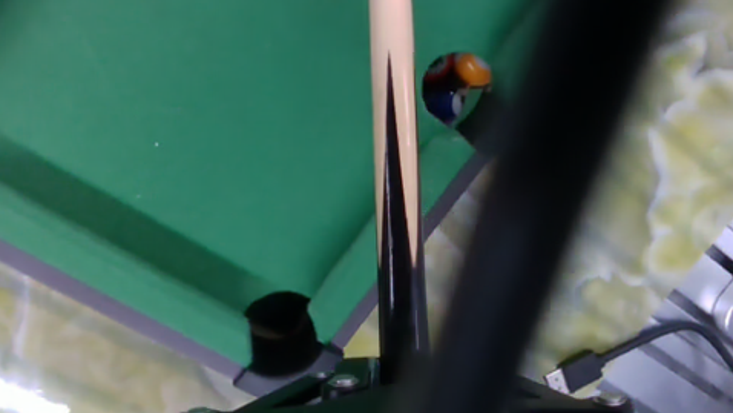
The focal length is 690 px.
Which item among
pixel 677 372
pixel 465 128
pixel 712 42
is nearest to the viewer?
pixel 465 128

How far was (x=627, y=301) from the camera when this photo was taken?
0.45 metres

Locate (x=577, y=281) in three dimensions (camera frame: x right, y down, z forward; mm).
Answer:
(135, 48, 439)

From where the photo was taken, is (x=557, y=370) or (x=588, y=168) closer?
(x=588, y=168)

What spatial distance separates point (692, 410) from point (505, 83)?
32.6 cm

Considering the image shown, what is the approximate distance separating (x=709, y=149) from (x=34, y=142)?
37.4 centimetres

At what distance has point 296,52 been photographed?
304 millimetres

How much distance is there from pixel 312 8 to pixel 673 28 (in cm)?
22.1

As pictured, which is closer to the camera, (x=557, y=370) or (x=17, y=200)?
(x=17, y=200)

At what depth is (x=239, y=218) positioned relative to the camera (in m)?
0.32

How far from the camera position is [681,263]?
0.45 metres

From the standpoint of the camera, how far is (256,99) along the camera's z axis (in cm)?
30.8

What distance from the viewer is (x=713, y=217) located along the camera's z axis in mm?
443

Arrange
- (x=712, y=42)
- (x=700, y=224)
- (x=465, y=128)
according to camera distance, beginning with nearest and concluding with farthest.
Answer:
1. (x=465, y=128)
2. (x=712, y=42)
3. (x=700, y=224)

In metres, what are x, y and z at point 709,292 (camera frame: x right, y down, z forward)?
(0.236, 0.059, 0.467)

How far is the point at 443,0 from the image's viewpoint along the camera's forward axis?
12.12 inches

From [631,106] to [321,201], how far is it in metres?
0.20

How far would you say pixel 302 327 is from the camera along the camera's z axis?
347 millimetres

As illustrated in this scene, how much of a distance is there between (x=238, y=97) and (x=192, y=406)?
0.20 m

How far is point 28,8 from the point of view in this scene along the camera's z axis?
0.908 feet

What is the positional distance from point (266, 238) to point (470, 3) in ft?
0.47

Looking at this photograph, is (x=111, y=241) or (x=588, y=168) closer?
(x=111, y=241)

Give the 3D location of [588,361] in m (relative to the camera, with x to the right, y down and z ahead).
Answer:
(0.145, 0.101, 0.449)
